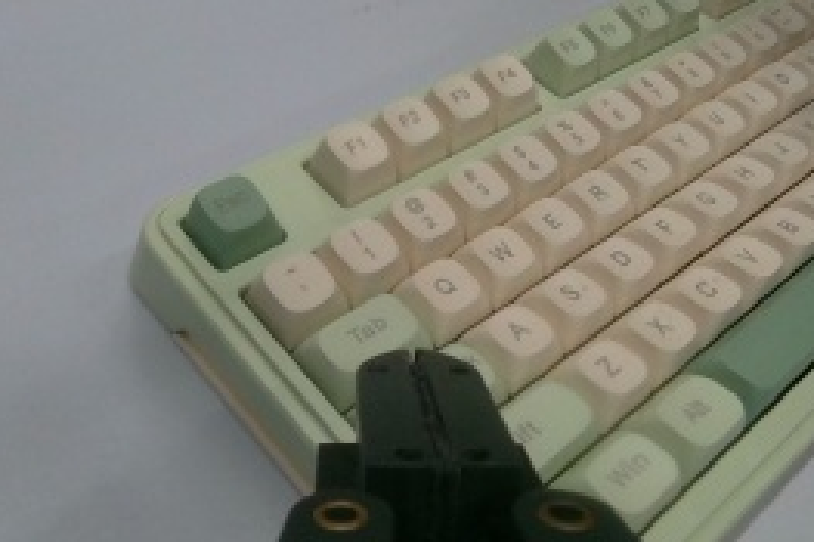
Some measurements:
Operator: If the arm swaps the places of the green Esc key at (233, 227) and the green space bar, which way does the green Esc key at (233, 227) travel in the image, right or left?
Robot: right
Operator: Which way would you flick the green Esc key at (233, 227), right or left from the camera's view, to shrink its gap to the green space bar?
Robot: right
